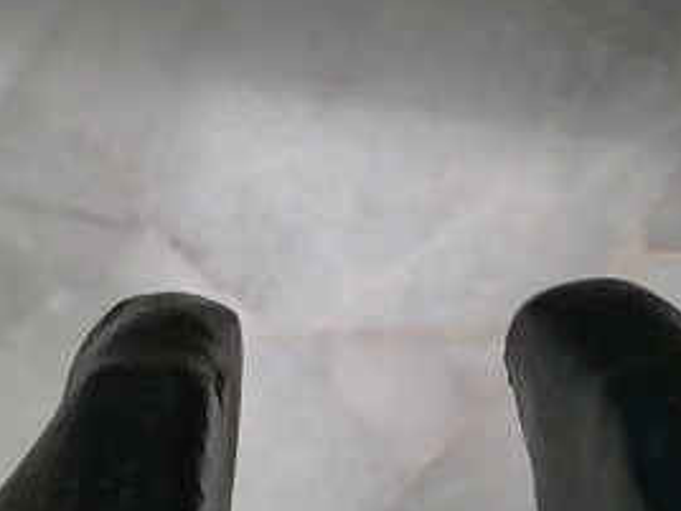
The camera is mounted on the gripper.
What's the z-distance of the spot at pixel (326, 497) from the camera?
That's 630 mm.
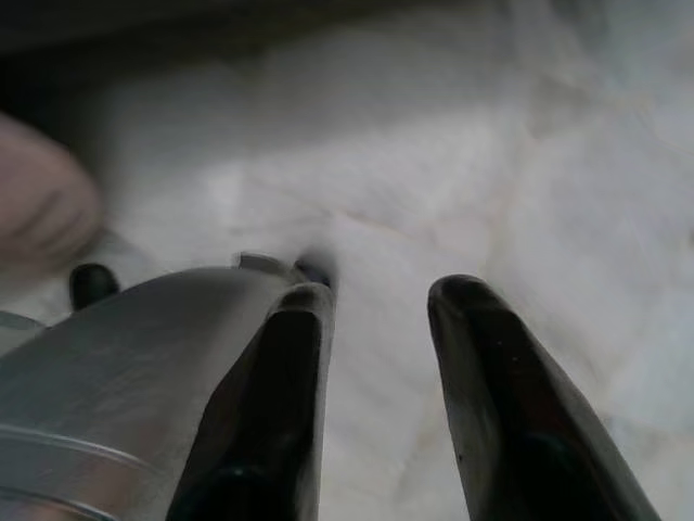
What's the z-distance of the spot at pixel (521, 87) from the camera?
That's 594 mm.
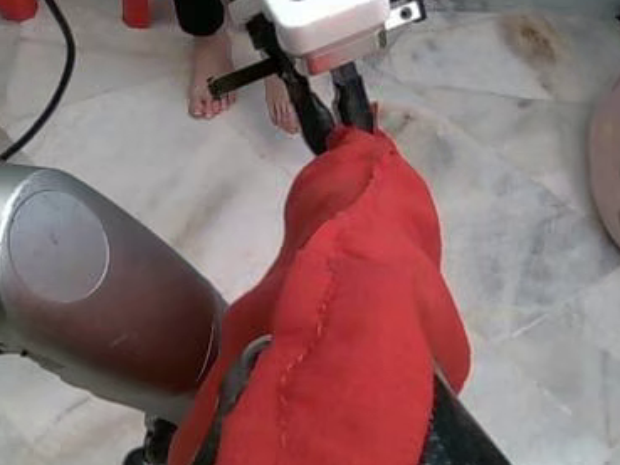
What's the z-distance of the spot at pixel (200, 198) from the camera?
That's 1161 mm.
